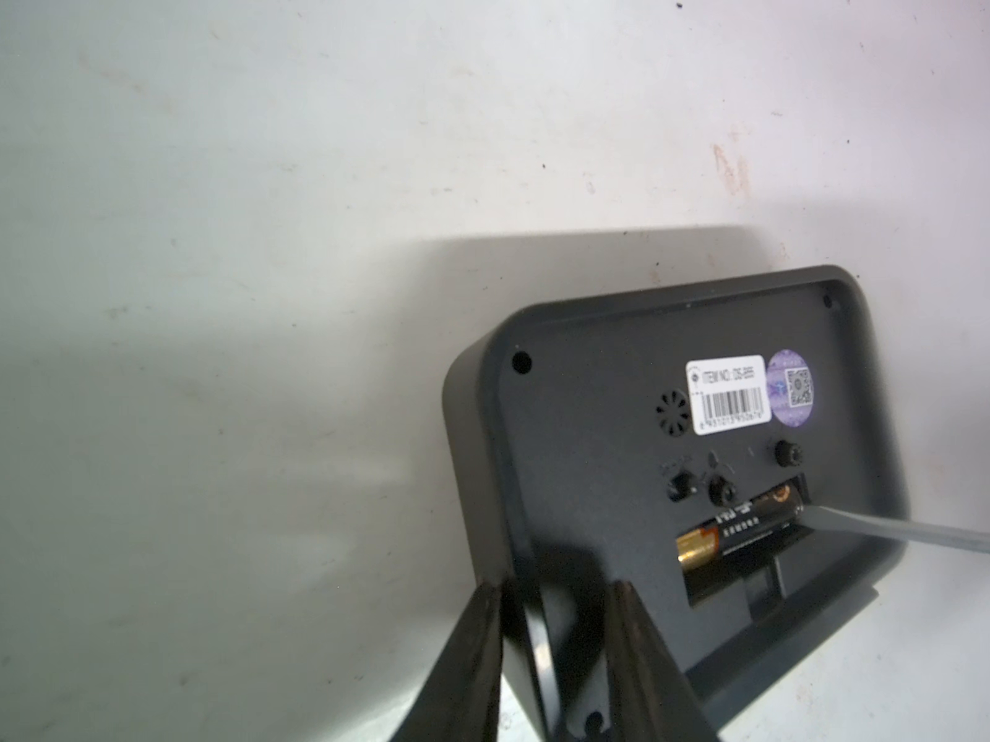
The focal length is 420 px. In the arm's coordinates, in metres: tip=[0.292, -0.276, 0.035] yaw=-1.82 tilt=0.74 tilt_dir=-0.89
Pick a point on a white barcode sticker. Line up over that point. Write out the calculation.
White barcode sticker: pixel (727, 382)
Spot straight below the gripper: (557, 600)
Offset right in the picture ≈ 0.054 m
Offset up in the picture ≈ 0.049 m
Picture right, in the arm's axes = (cos(yaw), sin(yaw)) = (cos(-1.82), sin(-1.82)) = (-0.247, -0.969)
Picture up, in the arm's axes = (-sin(yaw), cos(yaw)) = (0.969, -0.247)
Move = offset right × picture right + offset up × picture up = 0.054 × (-0.247, -0.969) + 0.049 × (0.969, -0.247) = (0.034, -0.064) m
Target = tip + move = (0.292, -0.276) + (0.034, -0.064) = (0.326, -0.340) m
Length of the move = √(0.034² + (-0.064)²) = 0.072 m
Lined up already (within 0.02 m)? 0.072 ≥ 0.02, so no
